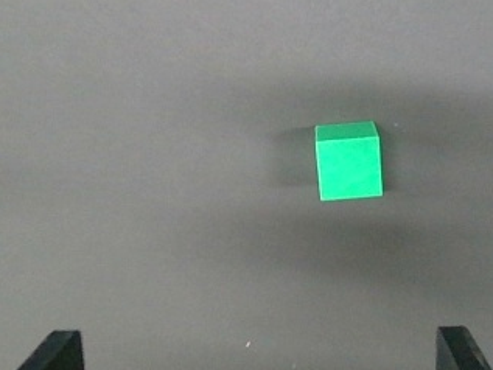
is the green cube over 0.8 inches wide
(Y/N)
Y.

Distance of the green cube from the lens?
13.2 inches.

